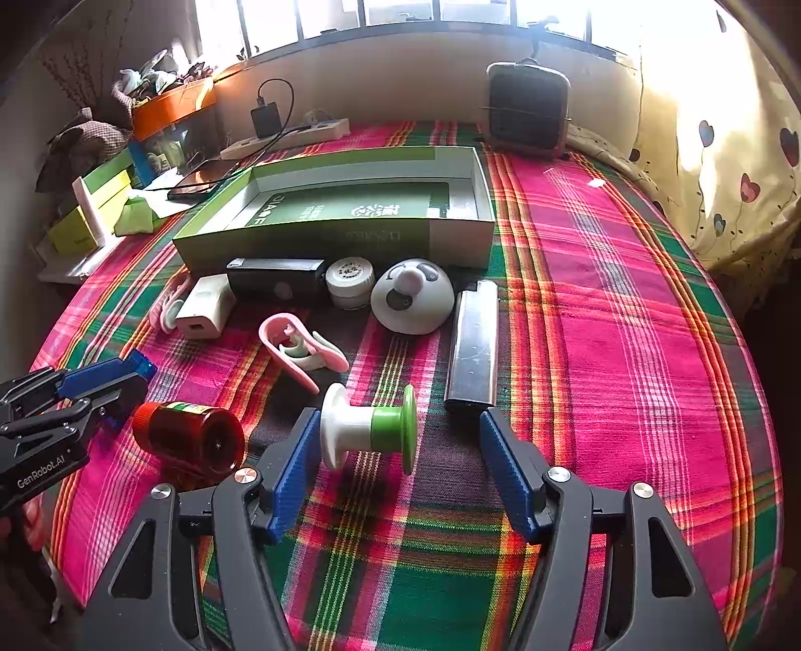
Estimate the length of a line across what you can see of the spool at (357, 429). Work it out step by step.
True span ≈ 3.1 cm
Edges: (320, 429), (416, 429)
Span in the image = 416 - 320 = 96 px
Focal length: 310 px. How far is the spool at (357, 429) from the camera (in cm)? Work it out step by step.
Depth = focal length * true span / span in the image = 310 * 3.1 / 96 = 10.0 cm
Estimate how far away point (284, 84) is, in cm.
45.3
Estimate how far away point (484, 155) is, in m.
0.331
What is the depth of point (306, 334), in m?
0.139
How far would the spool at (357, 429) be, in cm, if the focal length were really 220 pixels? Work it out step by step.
Depth = focal length * true span / span in the image = 220 * 3.1 / 96 = 7.1 cm
